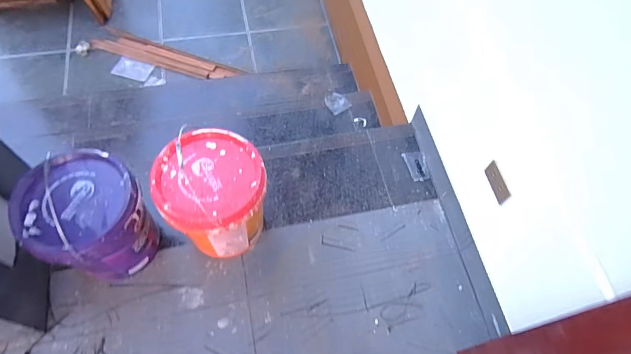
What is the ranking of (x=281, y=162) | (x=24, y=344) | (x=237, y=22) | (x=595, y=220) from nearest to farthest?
(x=595, y=220), (x=24, y=344), (x=281, y=162), (x=237, y=22)

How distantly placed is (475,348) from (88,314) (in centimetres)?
117.2

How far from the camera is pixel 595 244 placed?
942 mm

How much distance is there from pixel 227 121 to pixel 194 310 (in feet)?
2.903

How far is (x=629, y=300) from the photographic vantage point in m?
0.633

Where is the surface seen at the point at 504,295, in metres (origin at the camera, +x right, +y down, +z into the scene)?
(0.575, 0.360, 1.230)

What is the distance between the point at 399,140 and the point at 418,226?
36.9 centimetres

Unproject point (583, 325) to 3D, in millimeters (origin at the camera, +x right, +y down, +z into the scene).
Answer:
(492, 272, 733)

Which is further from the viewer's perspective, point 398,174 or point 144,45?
point 144,45

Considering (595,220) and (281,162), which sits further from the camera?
(281,162)

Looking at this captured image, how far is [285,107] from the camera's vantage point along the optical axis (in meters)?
1.906

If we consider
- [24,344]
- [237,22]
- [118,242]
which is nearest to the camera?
[118,242]

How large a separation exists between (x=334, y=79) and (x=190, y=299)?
4.415 feet

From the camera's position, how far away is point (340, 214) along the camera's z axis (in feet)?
4.955

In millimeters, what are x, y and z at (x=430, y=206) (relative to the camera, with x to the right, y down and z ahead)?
(431, 112, 1533)

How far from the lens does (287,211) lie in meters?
1.502

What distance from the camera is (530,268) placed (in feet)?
3.714

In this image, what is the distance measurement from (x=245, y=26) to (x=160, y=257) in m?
1.638

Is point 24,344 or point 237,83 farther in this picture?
point 237,83

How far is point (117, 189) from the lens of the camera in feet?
3.919

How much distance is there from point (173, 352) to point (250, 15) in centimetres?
206.0

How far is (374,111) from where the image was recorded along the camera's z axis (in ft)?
6.363

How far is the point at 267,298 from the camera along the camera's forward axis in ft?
4.470
